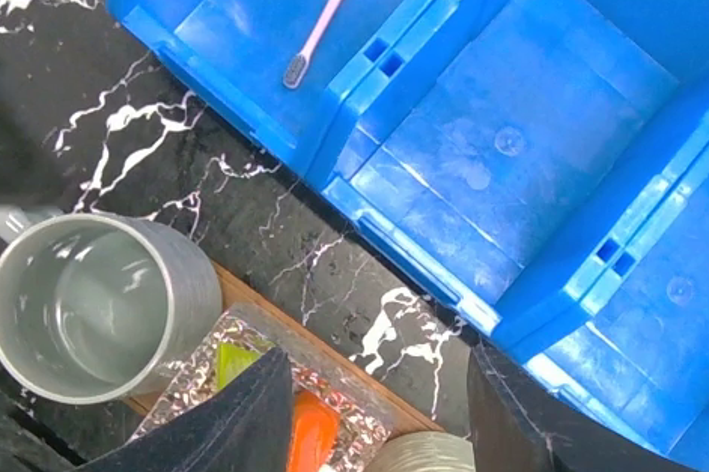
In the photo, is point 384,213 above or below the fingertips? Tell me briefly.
Point 384,213 appears above the fingertips in the photo.
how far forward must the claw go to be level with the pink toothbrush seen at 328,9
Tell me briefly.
Approx. 0.327 metres.
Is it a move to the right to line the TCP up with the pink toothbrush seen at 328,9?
No
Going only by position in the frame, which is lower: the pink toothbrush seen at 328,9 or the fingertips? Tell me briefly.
The fingertips are lower in the frame.
